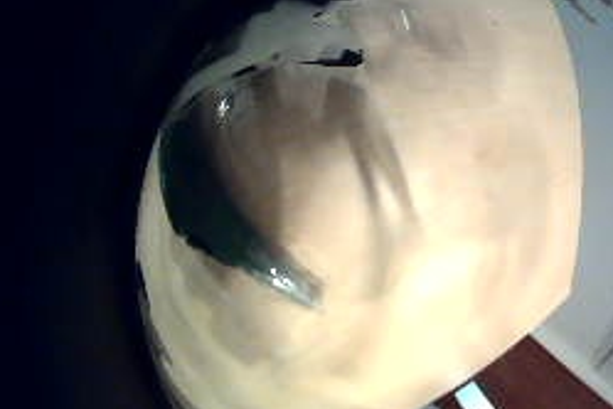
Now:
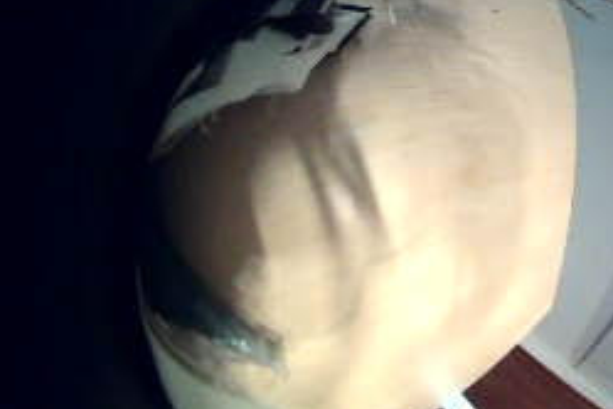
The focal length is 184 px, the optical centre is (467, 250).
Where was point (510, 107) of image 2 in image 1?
[519, 109]
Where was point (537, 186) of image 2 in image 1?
[548, 177]
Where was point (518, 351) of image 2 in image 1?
[538, 350]
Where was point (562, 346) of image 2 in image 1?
[582, 345]
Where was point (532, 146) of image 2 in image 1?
[541, 142]
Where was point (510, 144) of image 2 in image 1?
[520, 141]
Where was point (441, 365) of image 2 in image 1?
[461, 342]
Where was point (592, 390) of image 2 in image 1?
[610, 392]
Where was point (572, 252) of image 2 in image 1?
[594, 249]
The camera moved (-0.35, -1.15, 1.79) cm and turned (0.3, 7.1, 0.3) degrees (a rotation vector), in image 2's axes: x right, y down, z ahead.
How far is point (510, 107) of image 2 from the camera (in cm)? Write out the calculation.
Match in image 1: (519, 109)
Lens distortion: too large to triangulate
Estimated depth ≈ 8.3 cm
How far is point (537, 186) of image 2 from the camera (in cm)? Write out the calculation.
Match in image 1: (548, 177)
Lens distortion: too large to triangulate
Estimated depth ≈ 12.6 cm
